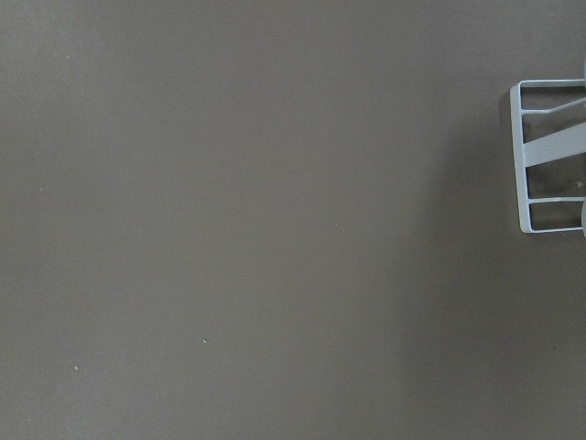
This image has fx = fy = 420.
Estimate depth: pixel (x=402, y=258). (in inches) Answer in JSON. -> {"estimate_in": 14.6}
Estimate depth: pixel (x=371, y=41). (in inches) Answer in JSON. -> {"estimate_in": 14.9}
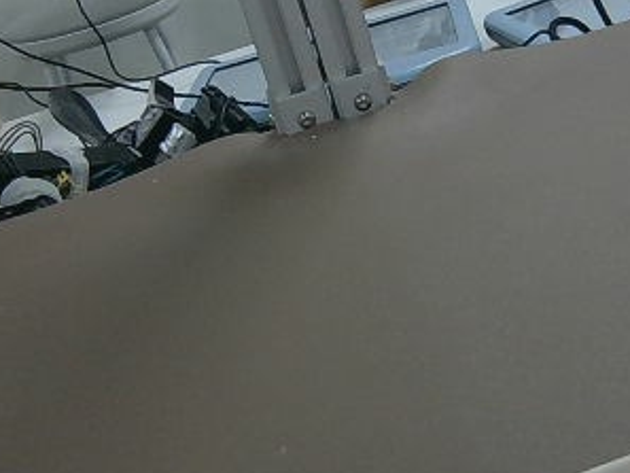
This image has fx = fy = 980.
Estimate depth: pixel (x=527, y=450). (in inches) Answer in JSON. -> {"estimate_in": 10.8}
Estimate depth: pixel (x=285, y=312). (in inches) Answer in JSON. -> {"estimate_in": 15.3}
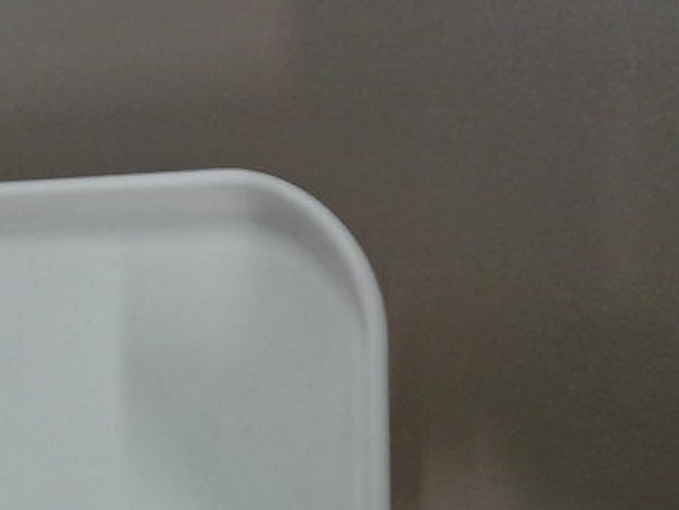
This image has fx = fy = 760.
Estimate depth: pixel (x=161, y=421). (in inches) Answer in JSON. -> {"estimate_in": 7.3}
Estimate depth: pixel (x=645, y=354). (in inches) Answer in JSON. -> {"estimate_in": 7.4}
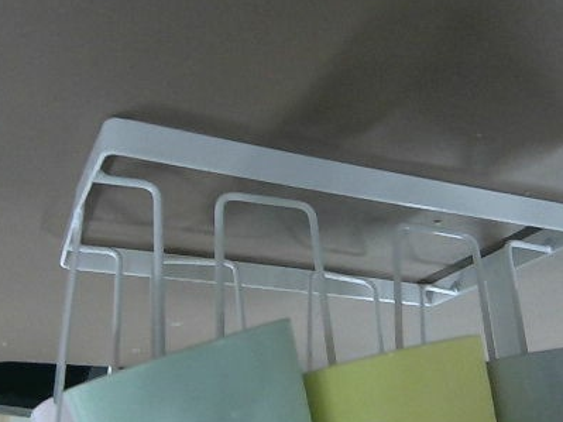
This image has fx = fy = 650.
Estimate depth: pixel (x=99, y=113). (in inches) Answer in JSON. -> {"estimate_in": 9.0}
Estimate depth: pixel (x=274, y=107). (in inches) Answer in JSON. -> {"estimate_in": 9.0}
